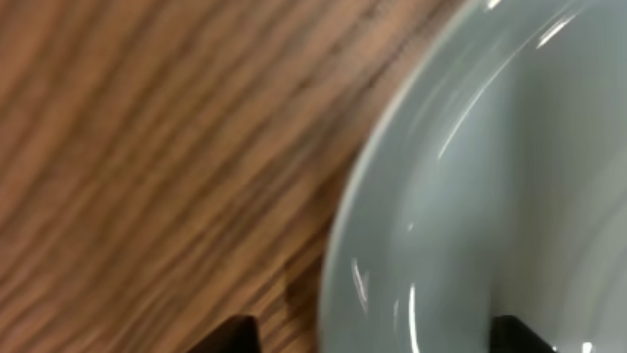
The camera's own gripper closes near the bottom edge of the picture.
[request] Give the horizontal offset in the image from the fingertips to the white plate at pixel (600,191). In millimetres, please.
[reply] right by 41
